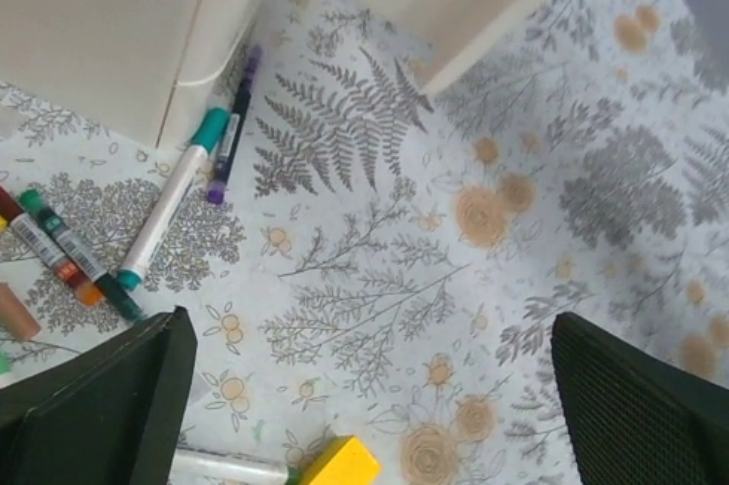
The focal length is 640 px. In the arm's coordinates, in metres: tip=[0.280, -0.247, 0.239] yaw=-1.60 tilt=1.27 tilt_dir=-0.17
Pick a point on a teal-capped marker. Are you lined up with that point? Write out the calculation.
Teal-capped marker: at (140, 255)
Where the gripper would land if lowered vertically: (191, 411)
Offset right in the picture ≈ -0.036 m
Offset up in the picture ≈ 0.079 m
Picture right, in the arm's axes = (cos(yaw), sin(yaw)) = (cos(-1.60), sin(-1.60)) = (-0.029, -1.000)
Picture up, in the arm's axes = (-sin(yaw), cos(yaw)) = (1.000, -0.029)
Move = offset right · picture right + offset up · picture up = -0.036 · (-0.029, -1.000) + 0.079 · (1.000, -0.029) = (0.080, 0.034) m
Goal = tip + move = (0.280, -0.247) + (0.080, 0.034) = (0.360, -0.213) m
Length of the move = √(0.080² + 0.034²) = 0.087 m
Lined up (within 0.02 m)? 0.087 ≥ 0.02, so no
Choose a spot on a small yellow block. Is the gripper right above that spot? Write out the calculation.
Small yellow block: at (341, 473)
Where the gripper would land if lowered vertically: (191, 411)
Offset right in the picture ≈ 0.078 m
Offset up in the picture ≈ -0.031 m
Picture right, in the arm's axes = (cos(yaw), sin(yaw)) = (cos(-1.60), sin(-1.60)) = (-0.029, -1.000)
Picture up, in the arm's axes = (-sin(yaw), cos(yaw)) = (1.000, -0.029)
Move = offset right · picture right + offset up · picture up = 0.078 · (-0.029, -1.000) + (-0.031) · (1.000, -0.029) = (-0.033, -0.077) m
Goal = tip + move = (0.280, -0.247) + (-0.033, -0.077) = (0.247, -0.324) m
Length of the move = √((-0.033)² + (-0.077)²) = 0.084 m
Lined up (within 0.02 m)? 0.084 ≥ 0.02, so no
